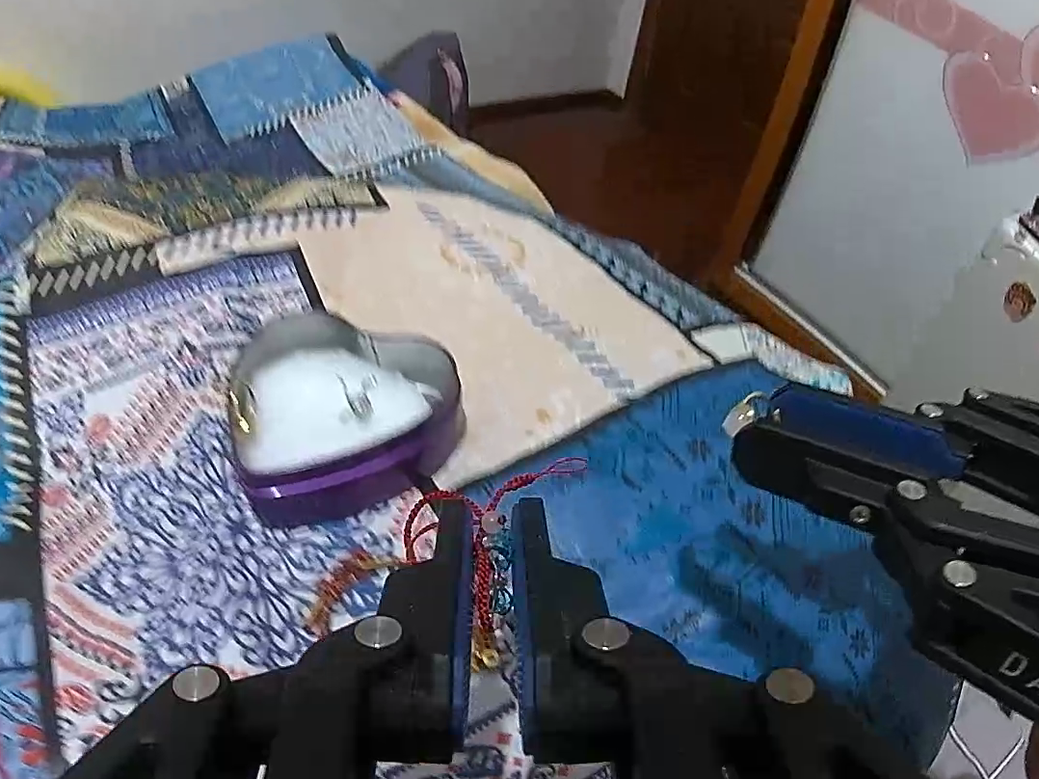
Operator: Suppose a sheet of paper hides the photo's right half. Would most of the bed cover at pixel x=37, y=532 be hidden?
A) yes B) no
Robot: B)
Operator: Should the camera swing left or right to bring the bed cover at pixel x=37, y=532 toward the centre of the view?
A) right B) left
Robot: B)
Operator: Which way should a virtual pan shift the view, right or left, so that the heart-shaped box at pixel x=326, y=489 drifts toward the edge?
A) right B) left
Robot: A)
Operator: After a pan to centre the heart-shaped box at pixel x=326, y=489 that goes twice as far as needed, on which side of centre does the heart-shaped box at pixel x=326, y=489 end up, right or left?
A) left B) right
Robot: B)
